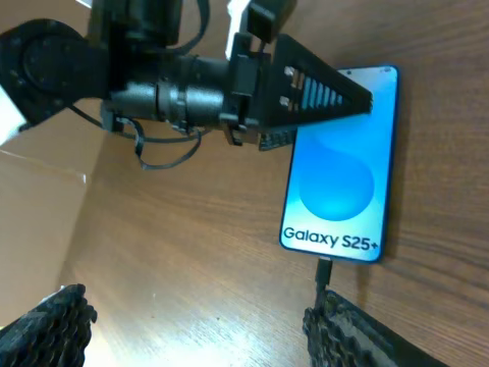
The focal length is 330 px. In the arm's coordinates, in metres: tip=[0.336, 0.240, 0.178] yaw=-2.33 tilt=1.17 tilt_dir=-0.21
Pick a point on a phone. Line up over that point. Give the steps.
Phone: pixel (333, 224)
Where the gripper would land: (444, 330)
Error right in the picture ≈ -0.050 m
Error up in the picture ≈ 0.078 m
Picture right, in the arm's axes = (cos(yaw), sin(yaw)) = (cos(-2.33), sin(-2.33)) = (-0.688, -0.725)
Picture up, in the arm's axes = (-sin(yaw), cos(yaw)) = (0.725, -0.688)
Move = error right * picture right + error up * picture up = -0.050 * (-0.688, -0.725) + 0.078 * (0.725, -0.688) = (0.091, -0.017) m
New position = tip + move = (0.336, 0.240) + (0.091, -0.017) = (0.427, 0.223) m
Distance to move = sqrt(0.091^2 + (-0.017)^2) = 0.093 m
Lined up before the move (within 0.02 m)? 0.093 >= 0.02, so no
